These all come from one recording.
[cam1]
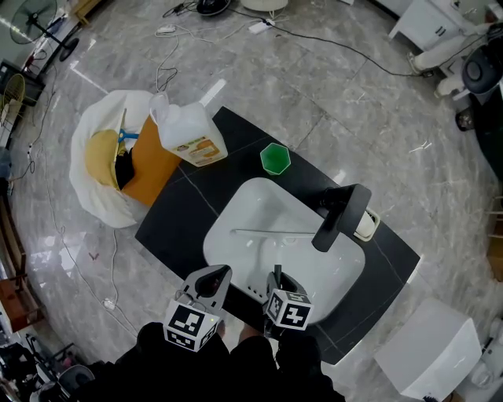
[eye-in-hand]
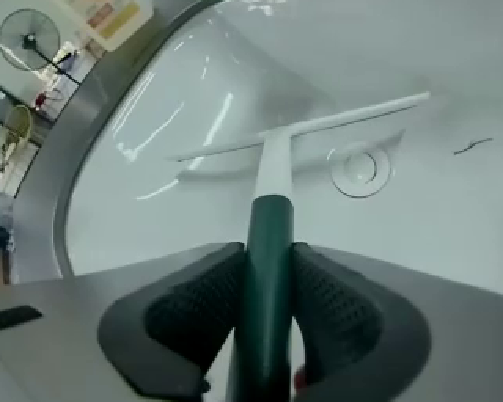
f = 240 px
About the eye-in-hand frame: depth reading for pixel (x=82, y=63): 277.1cm
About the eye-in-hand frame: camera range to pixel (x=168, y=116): 26.1cm
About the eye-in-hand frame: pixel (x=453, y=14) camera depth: 10.0cm
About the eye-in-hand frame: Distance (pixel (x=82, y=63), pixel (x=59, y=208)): 398.4cm
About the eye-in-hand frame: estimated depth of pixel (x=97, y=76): 29.1cm
